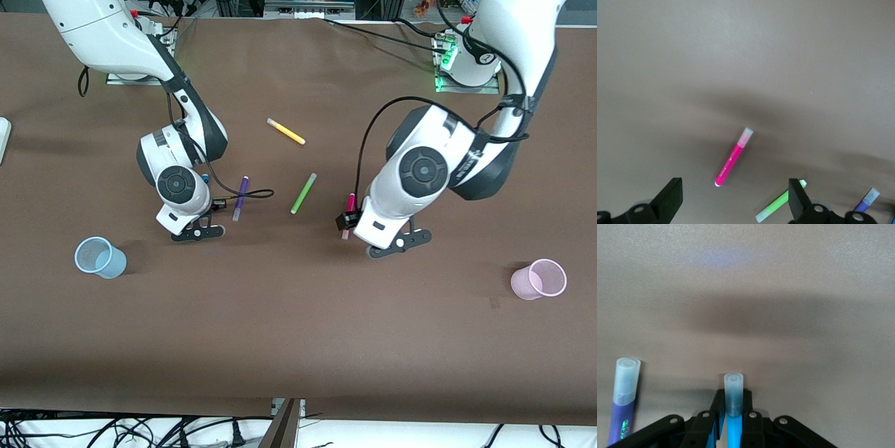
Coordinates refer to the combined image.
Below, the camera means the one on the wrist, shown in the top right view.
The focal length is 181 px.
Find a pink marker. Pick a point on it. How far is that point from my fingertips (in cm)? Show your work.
Where the fingertips would meet: pixel (735, 182), depth ≈ 16.4 cm
Pink marker: pixel (733, 157), depth ≈ 33.5 cm
Ahead = object depth - fingertip depth = 33.5 - 16.4 = 17.1 cm
Right of the fingertips ≈ -1.6 cm
Down from the fingertips ≈ 1.8 cm
Distance = √(ahead² + right² + down²) = √(17.1² + (-1.6)² + 1.8²) = 17.3 cm
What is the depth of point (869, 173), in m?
0.37
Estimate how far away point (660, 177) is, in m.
0.35
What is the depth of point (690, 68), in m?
0.30
